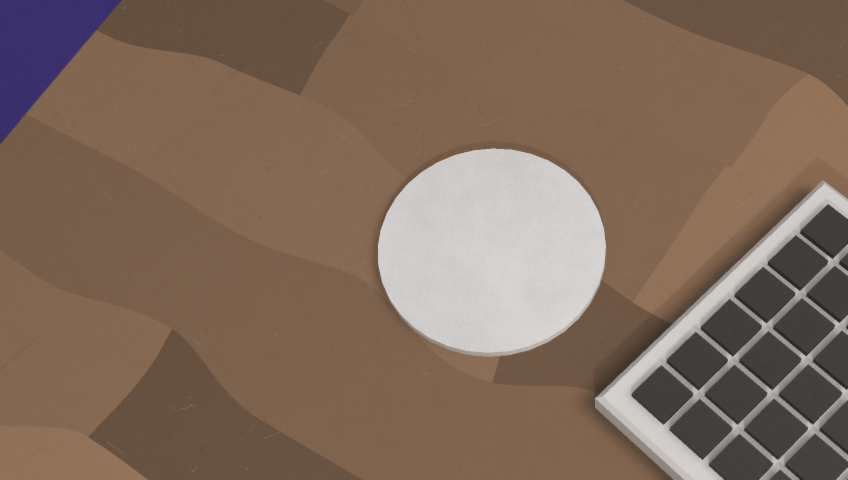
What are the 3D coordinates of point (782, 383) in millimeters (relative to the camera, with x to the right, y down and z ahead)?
(133, 53, 515)

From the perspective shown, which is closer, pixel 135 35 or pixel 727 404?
pixel 727 404

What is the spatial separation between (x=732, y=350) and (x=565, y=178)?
0.104m

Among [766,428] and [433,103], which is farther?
[433,103]

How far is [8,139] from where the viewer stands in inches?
24.32

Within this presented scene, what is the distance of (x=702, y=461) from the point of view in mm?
504

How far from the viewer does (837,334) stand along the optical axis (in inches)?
20.52

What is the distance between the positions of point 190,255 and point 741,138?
0.235 metres

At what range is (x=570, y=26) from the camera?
2.015 ft

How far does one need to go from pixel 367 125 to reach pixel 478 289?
3.74 inches

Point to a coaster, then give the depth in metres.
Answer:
(492, 252), 0.563 metres

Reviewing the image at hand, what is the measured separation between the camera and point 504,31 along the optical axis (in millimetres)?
617

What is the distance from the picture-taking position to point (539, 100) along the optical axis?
0.598 m

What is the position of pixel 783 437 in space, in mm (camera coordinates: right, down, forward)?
(130, 71, 502)

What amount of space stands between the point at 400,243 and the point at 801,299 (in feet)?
0.525

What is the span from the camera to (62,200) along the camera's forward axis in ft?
1.969

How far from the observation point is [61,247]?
23.21 inches
